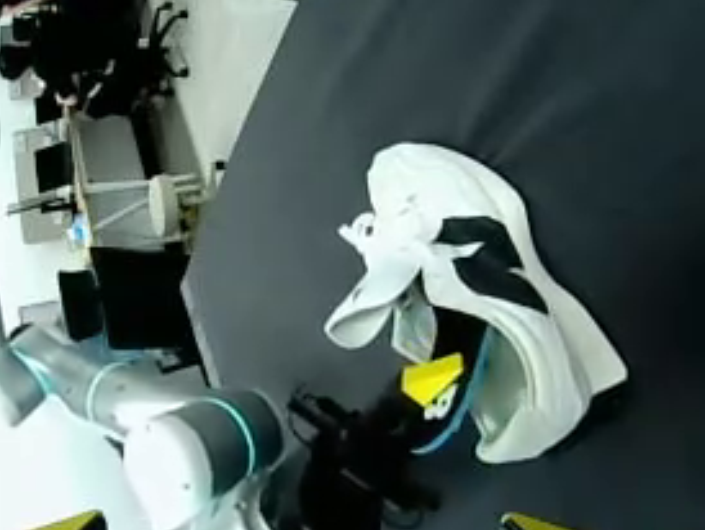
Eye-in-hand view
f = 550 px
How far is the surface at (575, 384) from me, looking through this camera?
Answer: 35.0 centimetres
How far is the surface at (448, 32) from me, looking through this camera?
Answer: 44.3 centimetres
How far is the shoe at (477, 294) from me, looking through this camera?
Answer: 34.8 centimetres
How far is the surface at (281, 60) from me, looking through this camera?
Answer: 68.8 centimetres
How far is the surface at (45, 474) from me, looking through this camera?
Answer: 266.1 centimetres
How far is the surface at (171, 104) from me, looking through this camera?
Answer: 363.8 centimetres
